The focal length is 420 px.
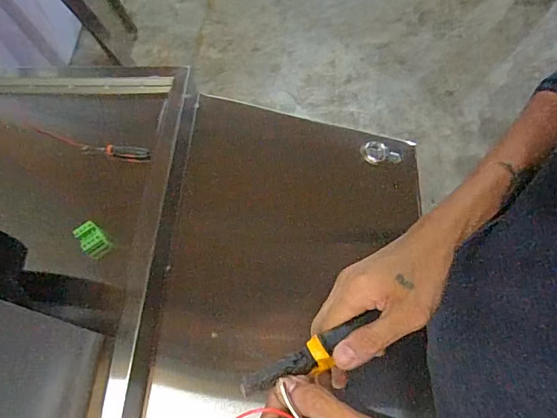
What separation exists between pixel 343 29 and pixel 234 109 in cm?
150.0

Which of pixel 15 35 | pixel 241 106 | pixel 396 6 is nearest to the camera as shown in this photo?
pixel 241 106

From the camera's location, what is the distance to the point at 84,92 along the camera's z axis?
1.807 feet

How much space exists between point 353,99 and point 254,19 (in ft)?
2.088

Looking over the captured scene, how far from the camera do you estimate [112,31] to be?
1826mm

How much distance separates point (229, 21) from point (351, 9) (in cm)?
56.3

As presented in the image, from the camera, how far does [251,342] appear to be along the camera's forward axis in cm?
57.1

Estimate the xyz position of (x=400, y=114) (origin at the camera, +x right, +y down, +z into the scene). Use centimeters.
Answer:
(49.0, -38.1, 168.9)

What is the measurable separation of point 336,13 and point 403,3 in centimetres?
29.9

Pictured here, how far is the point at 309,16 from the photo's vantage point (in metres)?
1.925

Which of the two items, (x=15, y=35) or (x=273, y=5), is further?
(x=273, y=5)

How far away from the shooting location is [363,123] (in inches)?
66.74

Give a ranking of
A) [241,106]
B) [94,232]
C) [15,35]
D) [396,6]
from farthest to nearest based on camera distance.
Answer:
[396,6] → [15,35] → [241,106] → [94,232]

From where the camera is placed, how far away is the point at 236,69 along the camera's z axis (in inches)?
71.93

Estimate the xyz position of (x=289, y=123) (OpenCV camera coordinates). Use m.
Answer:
(0.015, -0.125, 0.611)

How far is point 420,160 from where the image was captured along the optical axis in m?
1.591

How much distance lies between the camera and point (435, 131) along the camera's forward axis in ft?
5.378

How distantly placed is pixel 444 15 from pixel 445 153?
697mm

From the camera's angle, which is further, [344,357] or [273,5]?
[273,5]

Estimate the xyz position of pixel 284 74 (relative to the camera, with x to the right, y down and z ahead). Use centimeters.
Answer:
(2.5, -58.4, 180.3)

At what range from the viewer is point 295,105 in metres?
1.726

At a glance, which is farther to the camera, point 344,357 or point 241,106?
point 241,106

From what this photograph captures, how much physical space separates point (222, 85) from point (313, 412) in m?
1.654
